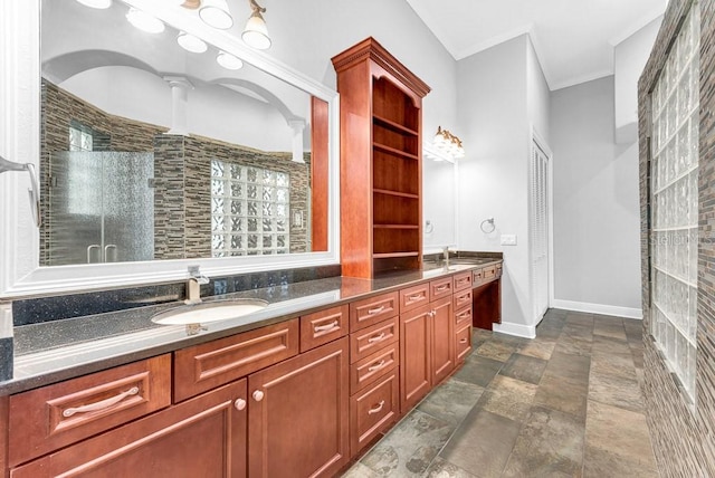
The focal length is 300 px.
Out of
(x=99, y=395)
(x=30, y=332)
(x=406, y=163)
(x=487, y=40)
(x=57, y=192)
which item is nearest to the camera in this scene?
(x=99, y=395)

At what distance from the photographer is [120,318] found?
111 centimetres

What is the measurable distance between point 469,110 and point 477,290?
2291mm

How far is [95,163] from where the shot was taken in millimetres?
1202

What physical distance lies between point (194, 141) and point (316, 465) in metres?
1.60

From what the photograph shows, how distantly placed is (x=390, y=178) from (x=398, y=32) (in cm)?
146

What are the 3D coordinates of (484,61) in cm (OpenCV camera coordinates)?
(157, -219, 377)

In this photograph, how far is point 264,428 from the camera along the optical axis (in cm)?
111

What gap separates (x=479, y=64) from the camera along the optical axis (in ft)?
12.5

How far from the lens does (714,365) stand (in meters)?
0.87

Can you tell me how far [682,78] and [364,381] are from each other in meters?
1.94

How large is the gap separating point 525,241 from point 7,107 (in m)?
3.91

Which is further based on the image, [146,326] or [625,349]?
[625,349]

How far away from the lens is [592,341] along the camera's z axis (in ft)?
10.9

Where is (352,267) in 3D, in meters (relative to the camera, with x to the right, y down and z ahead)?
(-0.04, 0.20, 2.18)

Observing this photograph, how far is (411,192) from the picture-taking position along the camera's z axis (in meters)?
2.75

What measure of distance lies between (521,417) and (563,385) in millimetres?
672

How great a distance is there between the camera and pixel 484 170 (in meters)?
3.74

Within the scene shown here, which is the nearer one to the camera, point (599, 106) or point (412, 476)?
point (412, 476)

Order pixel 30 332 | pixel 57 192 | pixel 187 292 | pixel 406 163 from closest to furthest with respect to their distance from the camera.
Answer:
pixel 30 332, pixel 57 192, pixel 187 292, pixel 406 163

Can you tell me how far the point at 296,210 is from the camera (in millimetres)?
1984

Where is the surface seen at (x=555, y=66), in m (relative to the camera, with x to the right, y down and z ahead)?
(2.74, -2.39, 4.21)

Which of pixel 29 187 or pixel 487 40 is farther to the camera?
pixel 487 40
